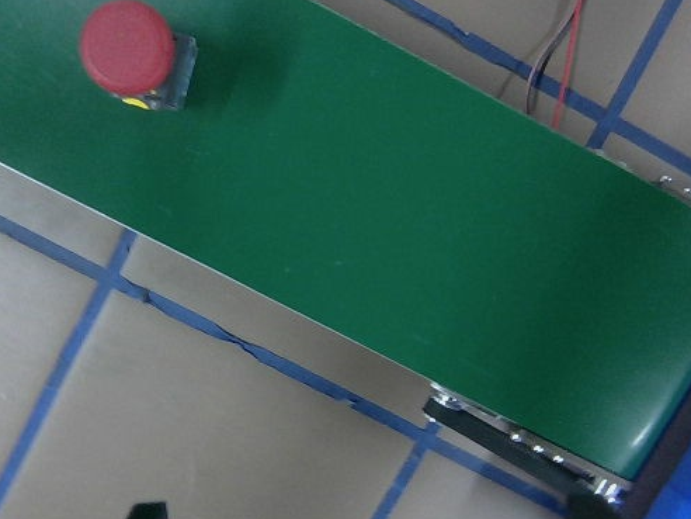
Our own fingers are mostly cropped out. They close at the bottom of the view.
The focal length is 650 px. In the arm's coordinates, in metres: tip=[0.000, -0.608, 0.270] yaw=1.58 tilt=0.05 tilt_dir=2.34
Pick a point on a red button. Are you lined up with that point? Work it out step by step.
Red button: pixel (125, 35)
Where the gripper would land: (319, 334)
Offset right in the picture ≈ -0.086 m
Offset up in the picture ≈ 0.156 m
Picture right, in the arm's axes = (cos(yaw), sin(yaw)) = (cos(1.58), sin(1.58)) = (-0.009, 1.000)
Picture up, in the arm's axes = (-sin(yaw), cos(yaw)) = (-1.000, -0.009)
Move = offset right · picture right + offset up · picture up = -0.086 · (-0.009, 1.000) + 0.156 · (-1.000, -0.009) = (-0.155, -0.087) m
Goal = tip + move = (0.000, -0.608) + (-0.155, -0.087) = (-0.155, -0.695) m
Length of the move = √((-0.155)² + (-0.087)²) = 0.178 m
Lined up (within 0.02 m)? 0.178 ≥ 0.02, so no
